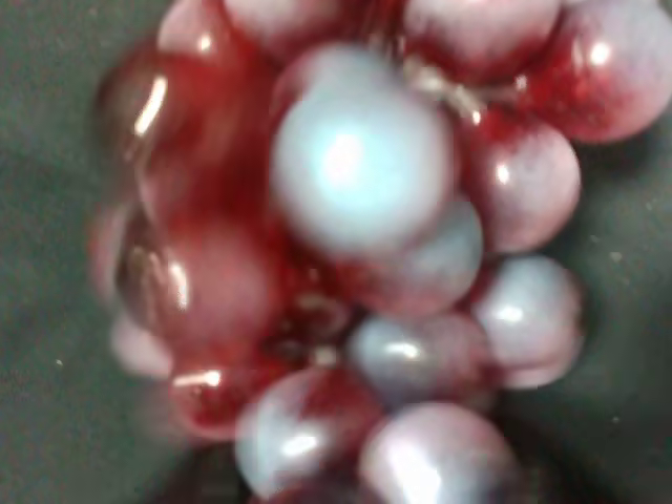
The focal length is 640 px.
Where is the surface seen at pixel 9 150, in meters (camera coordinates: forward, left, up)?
(0.139, 0.071, 0.022)

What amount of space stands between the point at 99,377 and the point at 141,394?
11mm

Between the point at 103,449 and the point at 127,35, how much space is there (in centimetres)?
9.9

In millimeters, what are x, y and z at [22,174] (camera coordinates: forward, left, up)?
(141, 69, 17)

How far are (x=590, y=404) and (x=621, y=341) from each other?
0.056 ft

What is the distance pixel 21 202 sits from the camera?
0.468 ft

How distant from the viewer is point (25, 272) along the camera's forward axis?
0.484 ft

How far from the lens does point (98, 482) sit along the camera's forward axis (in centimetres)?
16.3

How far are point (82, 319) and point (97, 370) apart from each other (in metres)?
0.013

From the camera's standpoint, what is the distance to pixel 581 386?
0.152 metres

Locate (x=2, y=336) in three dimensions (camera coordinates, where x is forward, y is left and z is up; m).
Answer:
(0.152, 0.079, -0.020)

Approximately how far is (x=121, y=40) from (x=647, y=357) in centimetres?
13.6

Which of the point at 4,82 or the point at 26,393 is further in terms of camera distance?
the point at 26,393

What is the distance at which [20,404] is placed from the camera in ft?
0.517

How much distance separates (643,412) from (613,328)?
2.3 cm

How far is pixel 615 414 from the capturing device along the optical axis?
0.154m

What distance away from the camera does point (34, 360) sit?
0.506 feet

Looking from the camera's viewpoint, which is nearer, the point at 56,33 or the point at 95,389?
the point at 56,33

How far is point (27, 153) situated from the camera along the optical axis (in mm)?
140

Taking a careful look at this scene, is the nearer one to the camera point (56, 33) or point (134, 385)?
point (56, 33)

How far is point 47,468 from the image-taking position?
0.162 meters
